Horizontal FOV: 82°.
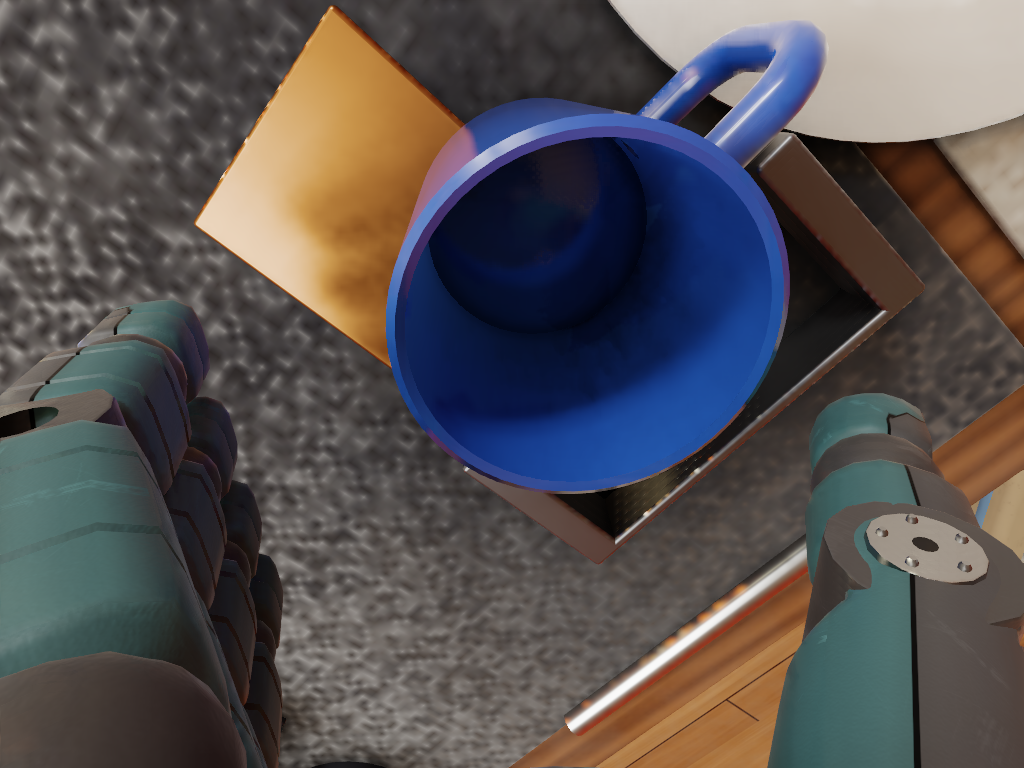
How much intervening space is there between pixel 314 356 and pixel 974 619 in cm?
21.4

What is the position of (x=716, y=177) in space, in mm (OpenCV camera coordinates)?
(42, -42, 120)

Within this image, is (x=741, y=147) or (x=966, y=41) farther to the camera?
(x=966, y=41)

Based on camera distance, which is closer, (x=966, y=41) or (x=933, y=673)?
(x=933, y=673)

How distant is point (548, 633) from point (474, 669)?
0.153 feet

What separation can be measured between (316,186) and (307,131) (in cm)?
1.8

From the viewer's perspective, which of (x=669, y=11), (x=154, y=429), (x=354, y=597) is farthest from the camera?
(x=354, y=597)

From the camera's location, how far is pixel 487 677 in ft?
1.04

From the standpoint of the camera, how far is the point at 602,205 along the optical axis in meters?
0.21

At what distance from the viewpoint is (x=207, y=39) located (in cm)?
18.8

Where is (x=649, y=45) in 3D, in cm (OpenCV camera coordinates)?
(4.3, -10.6, 18.5)

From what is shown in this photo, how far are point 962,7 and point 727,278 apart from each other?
129 mm

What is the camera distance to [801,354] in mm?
223

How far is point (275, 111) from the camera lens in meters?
0.20

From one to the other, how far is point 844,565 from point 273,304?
8.00 inches

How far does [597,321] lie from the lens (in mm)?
221

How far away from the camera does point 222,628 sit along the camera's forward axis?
0.13 meters

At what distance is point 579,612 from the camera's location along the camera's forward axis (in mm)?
298

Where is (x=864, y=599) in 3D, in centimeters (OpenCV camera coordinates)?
(5.8, 3.5, 9.7)

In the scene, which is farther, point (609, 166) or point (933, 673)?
point (609, 166)

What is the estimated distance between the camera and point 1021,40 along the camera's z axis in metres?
0.19

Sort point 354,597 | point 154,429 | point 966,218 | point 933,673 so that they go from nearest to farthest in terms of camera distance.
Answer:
1. point 933,673
2. point 154,429
3. point 966,218
4. point 354,597

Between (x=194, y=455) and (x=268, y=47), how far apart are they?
13.4 centimetres
